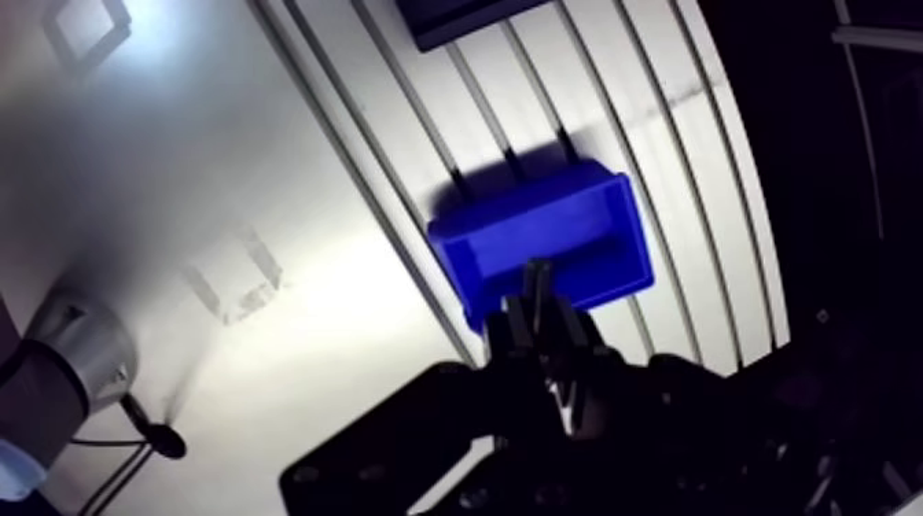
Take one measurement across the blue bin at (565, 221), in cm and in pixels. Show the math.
True size: about 16.9 cm
Edge pixels: (451, 282), (638, 216)
Size in pixels = sqrt((638 - 451)^2 + (282 - 216)^2) = 198 px
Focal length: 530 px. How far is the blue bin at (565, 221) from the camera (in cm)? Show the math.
Depth = focal length * true size / size in pixels = 530 * 16.9 / 198 = 45.2 cm
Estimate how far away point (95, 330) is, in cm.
47.3
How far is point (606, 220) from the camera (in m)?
0.48
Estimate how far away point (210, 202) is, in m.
0.46
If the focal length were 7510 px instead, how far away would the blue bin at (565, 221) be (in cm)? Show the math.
Depth = focal length * true size / size in pixels = 7510 * 16.9 / 198 = 641.0 cm
